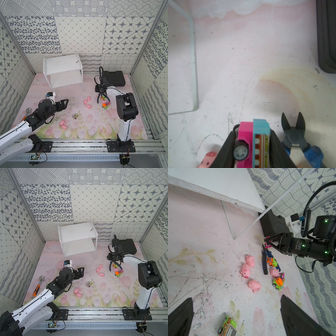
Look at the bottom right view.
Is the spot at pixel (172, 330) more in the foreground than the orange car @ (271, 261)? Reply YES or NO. YES
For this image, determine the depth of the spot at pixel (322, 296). Depth: 0.675 m.
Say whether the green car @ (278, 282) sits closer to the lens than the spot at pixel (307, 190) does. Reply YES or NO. YES
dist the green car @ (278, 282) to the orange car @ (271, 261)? Best guess: 0.091 m.
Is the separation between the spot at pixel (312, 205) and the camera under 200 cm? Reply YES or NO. YES
